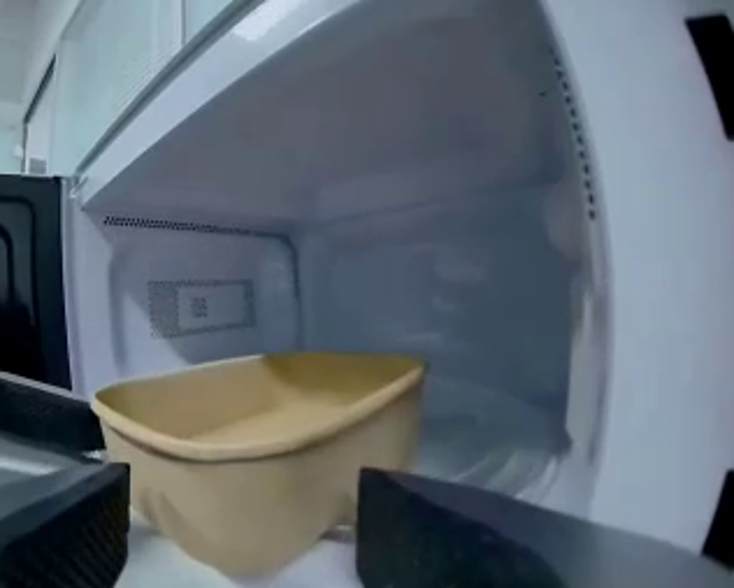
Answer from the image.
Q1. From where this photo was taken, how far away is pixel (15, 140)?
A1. Close to 140.7 cm.

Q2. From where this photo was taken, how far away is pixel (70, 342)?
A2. Close to 19.0 cm.

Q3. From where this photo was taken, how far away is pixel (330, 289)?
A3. Close to 39.6 cm.

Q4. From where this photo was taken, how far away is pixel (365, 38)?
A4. Close to 9.7 cm.

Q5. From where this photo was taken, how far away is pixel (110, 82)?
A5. Close to 77.1 cm.

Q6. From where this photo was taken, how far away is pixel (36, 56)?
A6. Close to 125.1 cm.

